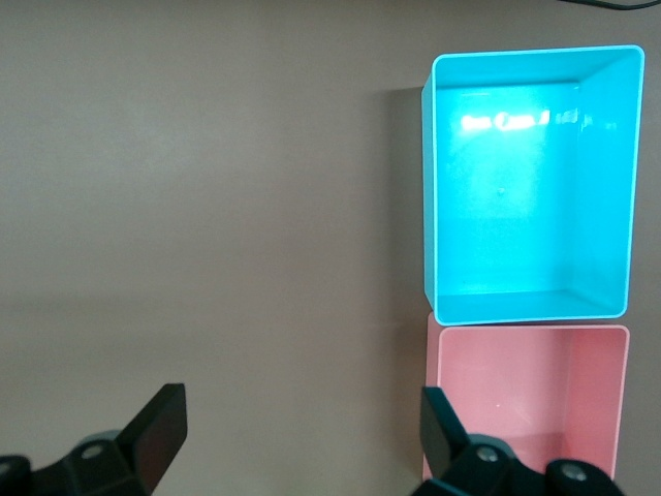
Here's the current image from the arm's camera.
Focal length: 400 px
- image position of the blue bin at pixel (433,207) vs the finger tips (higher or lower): higher
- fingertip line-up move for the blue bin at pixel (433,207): right by 13.4 cm, up by 7.3 cm
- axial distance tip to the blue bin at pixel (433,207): 32.7 cm
